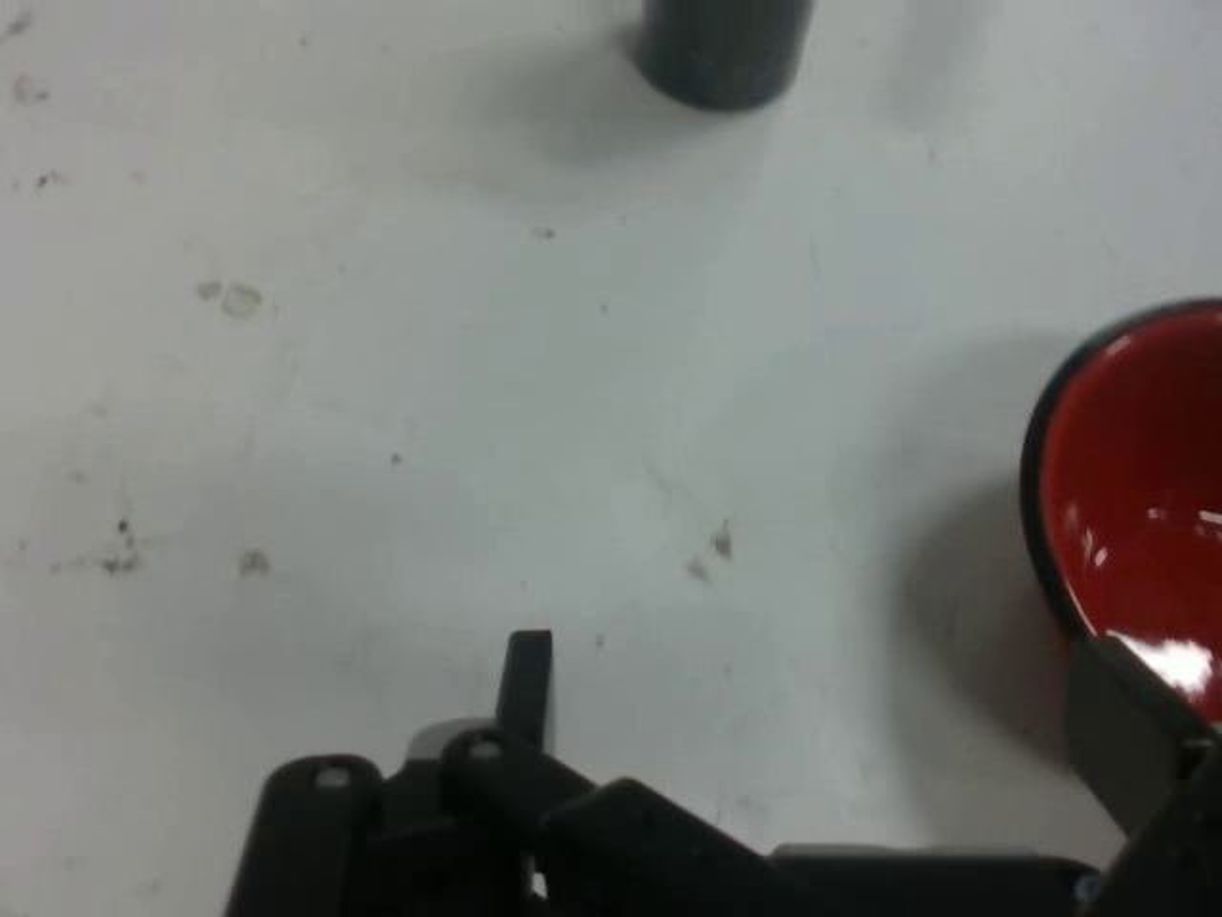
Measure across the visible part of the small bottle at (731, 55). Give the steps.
True size ≈ 6.2 cm
Opposite edges: (636, 55), (800, 55)
Apparent size = 800 − 636 = 164 px
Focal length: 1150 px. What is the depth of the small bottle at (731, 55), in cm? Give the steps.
Depth = focal length × true size ÷ apparent size = 1150 × 6.2 ÷ 164 = 43.5 cm
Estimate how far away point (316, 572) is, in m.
0.32
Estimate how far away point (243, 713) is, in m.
0.30
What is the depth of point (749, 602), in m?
0.33
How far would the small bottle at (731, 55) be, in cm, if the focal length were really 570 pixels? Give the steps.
Depth = focal length × true size ÷ apparent size = 570 × 6.2 ÷ 164 = 21.5 cm
